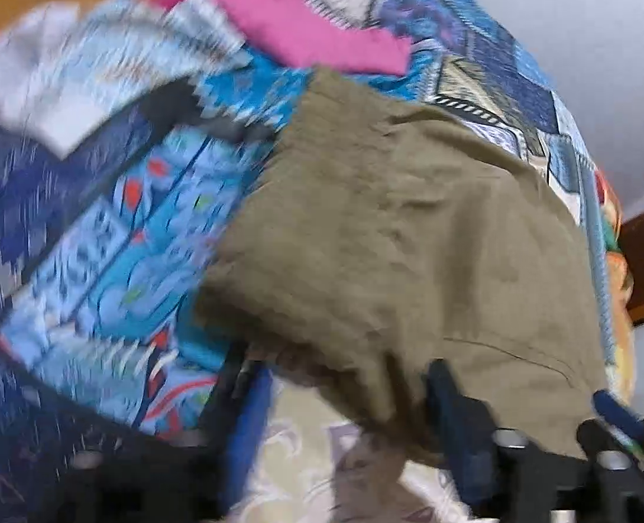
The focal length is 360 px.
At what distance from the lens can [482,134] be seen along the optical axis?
302mm

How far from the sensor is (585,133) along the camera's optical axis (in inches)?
60.03

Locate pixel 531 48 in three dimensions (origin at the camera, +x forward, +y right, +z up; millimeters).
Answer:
(1246, 928, 990)

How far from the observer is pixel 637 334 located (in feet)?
3.50

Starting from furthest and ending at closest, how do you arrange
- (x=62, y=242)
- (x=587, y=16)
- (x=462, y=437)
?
(x=587, y=16), (x=62, y=242), (x=462, y=437)

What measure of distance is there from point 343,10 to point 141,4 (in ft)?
1.14

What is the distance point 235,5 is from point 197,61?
0.12 metres

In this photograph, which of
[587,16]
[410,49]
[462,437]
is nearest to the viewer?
[462,437]

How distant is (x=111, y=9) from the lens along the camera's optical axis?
20.5 cm

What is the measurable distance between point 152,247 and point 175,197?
0.04 meters

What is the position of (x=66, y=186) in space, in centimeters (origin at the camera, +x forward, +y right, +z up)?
(16.3, -14.3, 4.3)

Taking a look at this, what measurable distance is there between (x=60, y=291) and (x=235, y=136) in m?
0.16

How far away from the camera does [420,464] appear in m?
0.11

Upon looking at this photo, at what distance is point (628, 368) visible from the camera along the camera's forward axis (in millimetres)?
408

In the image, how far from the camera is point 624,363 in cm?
40.6

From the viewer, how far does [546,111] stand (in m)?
0.56

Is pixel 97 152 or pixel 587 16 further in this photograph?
pixel 587 16

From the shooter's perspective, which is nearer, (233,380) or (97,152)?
(233,380)

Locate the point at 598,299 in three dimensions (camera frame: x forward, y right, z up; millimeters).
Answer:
(414, 398, -51)

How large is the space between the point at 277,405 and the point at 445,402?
5.4 centimetres

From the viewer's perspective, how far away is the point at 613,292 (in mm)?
457

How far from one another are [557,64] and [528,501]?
1.88 meters

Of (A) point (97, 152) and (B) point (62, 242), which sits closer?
(B) point (62, 242)
